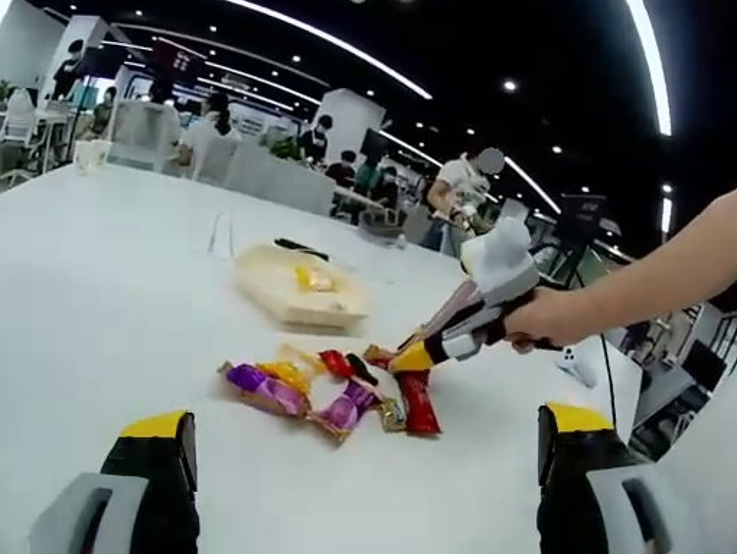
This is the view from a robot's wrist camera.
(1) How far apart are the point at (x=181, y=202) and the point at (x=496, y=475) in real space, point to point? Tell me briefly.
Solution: 79.3 cm or so.
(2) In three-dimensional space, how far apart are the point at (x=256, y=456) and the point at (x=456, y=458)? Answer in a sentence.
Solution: I'd say 18.5 cm.
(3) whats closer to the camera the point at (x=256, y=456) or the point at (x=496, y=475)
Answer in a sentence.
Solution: The nearer one is the point at (x=256, y=456).
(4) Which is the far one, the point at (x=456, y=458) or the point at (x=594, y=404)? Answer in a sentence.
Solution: It would be the point at (x=594, y=404).
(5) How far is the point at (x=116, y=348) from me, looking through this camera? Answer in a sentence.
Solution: Its depth is about 19.1 cm.
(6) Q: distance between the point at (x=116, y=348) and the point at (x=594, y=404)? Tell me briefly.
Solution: Roughly 77.5 cm.
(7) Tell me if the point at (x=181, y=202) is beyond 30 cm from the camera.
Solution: Yes.
